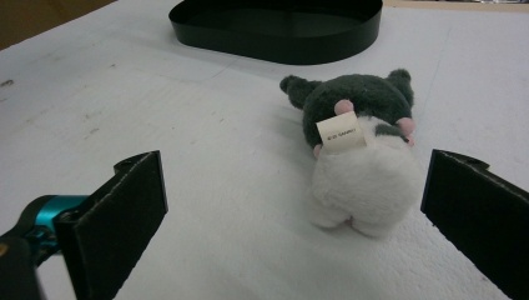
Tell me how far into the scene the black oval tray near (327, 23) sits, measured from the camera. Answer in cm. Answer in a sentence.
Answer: In this image, the depth of the black oval tray near (327, 23) is roughly 34.7 cm.
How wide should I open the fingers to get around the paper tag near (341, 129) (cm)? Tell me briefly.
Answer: Measured across, the paper tag near (341, 129) comes to 1.7 cm.
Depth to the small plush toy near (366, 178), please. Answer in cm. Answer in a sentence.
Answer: Measured from the camera, the small plush toy near (366, 178) is 11.5 cm away.
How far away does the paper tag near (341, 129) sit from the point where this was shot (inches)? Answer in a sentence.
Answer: The paper tag near (341, 129) has a depth from the camera of 4.7 in.
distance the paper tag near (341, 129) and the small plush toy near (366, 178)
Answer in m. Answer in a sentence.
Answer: The distance separating the paper tag near (341, 129) and the small plush toy near (366, 178) is roughly 0.024 m.
